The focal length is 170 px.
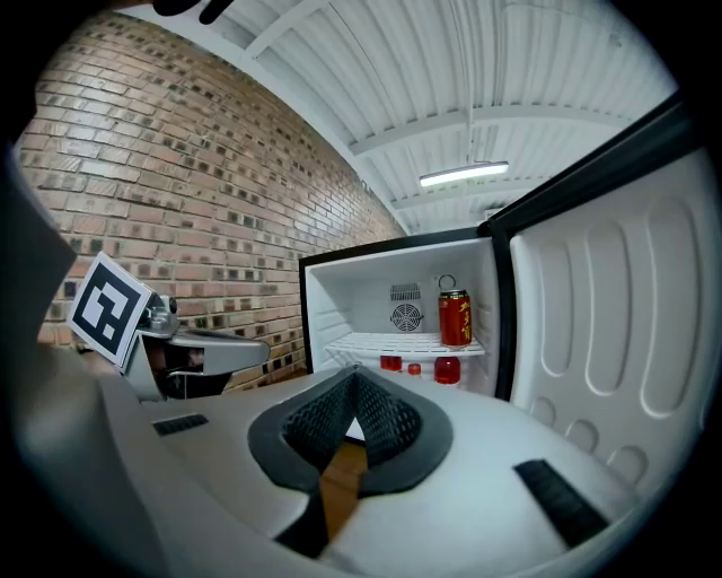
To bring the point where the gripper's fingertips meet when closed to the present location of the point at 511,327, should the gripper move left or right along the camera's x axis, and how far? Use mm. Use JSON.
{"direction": "right", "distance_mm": 201}

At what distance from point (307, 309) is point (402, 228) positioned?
10.747 ft

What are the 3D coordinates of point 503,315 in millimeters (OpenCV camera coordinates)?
(201, 43, 198)

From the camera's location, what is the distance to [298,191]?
901 millimetres

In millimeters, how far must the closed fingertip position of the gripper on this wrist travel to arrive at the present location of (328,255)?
290

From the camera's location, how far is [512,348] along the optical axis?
0.17m

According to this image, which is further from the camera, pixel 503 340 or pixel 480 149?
pixel 480 149

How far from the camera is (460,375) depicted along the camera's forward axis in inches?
14.68

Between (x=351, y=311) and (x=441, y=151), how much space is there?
2.34 metres

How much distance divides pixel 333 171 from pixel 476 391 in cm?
156.9

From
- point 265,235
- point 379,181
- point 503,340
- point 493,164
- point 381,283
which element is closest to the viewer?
point 503,340

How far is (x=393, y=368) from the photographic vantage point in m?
0.45

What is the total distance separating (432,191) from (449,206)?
1.946 feet

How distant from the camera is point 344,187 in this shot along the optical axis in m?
1.38

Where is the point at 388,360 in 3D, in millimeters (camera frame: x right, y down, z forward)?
(77, 212, 453)

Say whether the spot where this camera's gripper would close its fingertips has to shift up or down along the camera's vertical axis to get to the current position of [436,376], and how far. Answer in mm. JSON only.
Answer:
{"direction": "down", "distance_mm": 169}

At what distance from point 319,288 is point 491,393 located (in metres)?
0.42

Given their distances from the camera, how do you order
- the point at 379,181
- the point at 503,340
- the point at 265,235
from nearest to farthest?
the point at 503,340
the point at 265,235
the point at 379,181

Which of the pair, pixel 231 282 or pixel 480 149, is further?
pixel 480 149

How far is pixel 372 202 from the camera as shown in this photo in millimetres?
1950

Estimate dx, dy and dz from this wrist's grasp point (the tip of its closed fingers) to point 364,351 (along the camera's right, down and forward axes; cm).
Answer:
(1.5, 9.5, 25.8)

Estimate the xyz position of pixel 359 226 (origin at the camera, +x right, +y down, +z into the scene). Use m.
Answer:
(-0.020, -0.571, 1.598)

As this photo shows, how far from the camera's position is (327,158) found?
1162mm

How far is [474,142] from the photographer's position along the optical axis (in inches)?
56.80

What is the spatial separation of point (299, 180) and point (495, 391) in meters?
1.23

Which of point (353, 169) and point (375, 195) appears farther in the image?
point (375, 195)

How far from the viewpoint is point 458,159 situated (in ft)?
5.87
